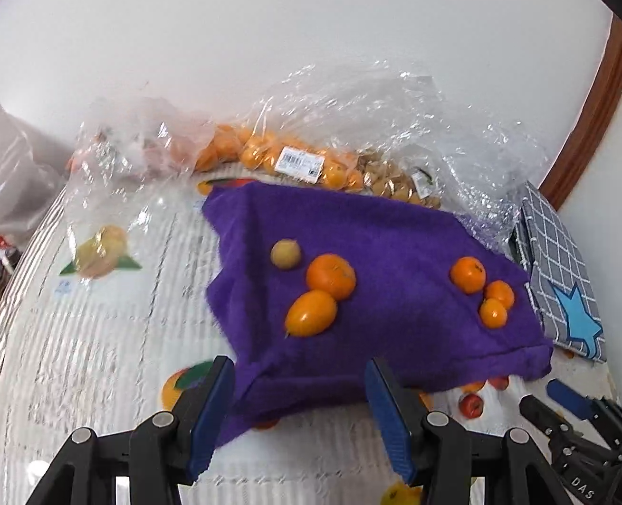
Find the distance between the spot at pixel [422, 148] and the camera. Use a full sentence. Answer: The estimated depth of the spot at pixel [422, 148] from the camera is 14.7 inches.
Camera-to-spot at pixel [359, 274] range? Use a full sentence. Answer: Relative to the camera, the spot at pixel [359, 274] sits at a depth of 11.2 inches.
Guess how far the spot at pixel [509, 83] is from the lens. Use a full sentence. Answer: By my estimate, the spot at pixel [509, 83] is 15.5 inches from the camera.
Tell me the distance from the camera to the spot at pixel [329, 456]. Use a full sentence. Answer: The camera sees the spot at pixel [329, 456] at a depth of 6.4 inches.
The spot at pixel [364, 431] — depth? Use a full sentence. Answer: Looking through the camera, the spot at pixel [364, 431] is about 7.2 inches away.
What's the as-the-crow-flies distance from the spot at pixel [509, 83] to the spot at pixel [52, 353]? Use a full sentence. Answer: Measured in 3D, the distance from the spot at pixel [509, 83] to the spot at pixel [52, 353] is 29.6 inches.
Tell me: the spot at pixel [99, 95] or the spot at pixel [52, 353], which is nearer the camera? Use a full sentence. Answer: Of the spot at pixel [52, 353] and the spot at pixel [99, 95], the one nearer the lens is the spot at pixel [52, 353].
